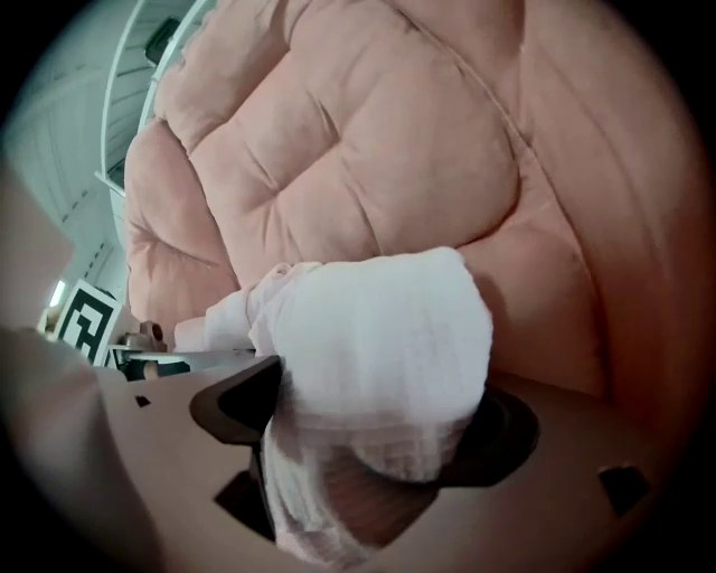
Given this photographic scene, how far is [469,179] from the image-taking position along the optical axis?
0.329 ft

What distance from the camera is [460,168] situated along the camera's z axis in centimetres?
9.8

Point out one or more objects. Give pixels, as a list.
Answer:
- cloth (380, 347)

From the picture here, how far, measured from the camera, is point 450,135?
3.46 inches

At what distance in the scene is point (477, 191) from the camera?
10.3 centimetres
